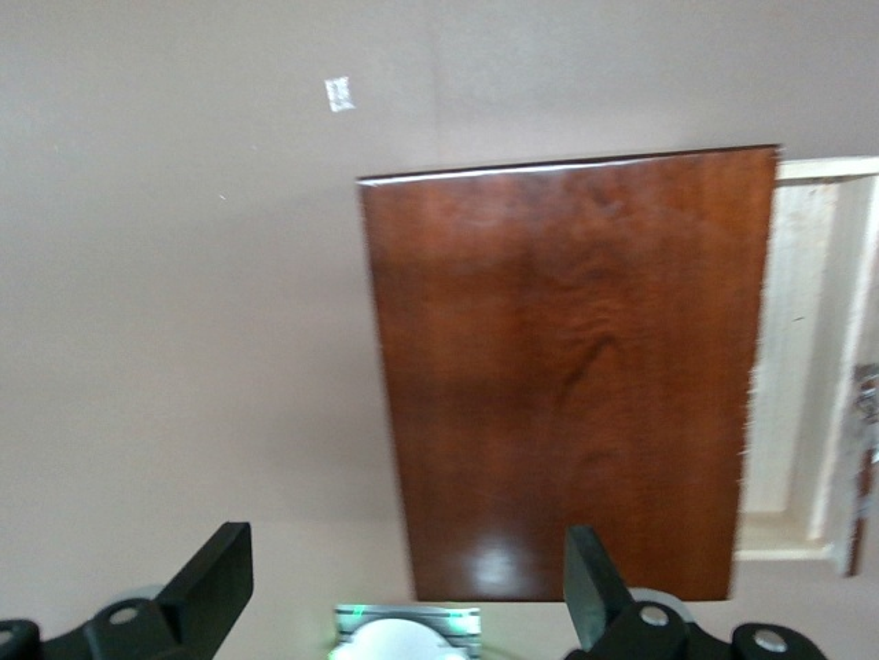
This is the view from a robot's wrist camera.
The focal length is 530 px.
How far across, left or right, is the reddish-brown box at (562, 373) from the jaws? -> Right 0.091 m
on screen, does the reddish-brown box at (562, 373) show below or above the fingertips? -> Above
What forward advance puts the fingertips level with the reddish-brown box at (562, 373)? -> 0.204 m
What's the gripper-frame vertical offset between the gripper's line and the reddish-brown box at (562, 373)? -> Up 0.019 m
